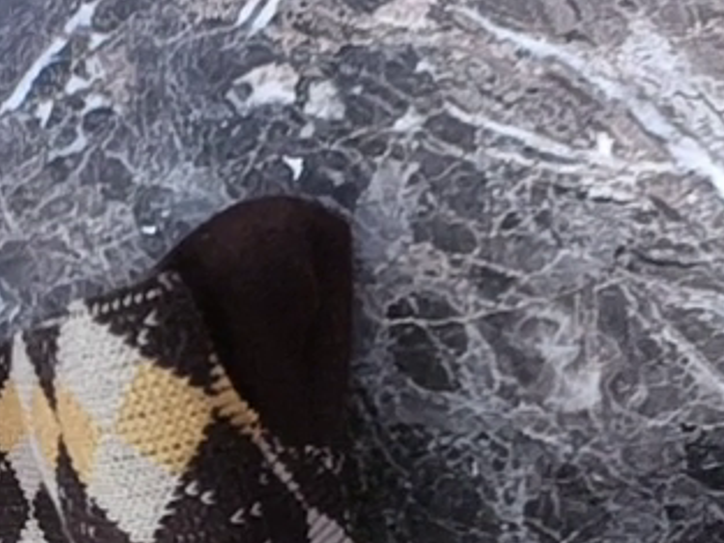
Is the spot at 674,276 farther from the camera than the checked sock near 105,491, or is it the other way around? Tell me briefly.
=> I think the spot at 674,276.
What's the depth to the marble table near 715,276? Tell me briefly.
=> 13.4 centimeters.
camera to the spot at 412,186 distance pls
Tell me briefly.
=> 15.6 centimeters or so.
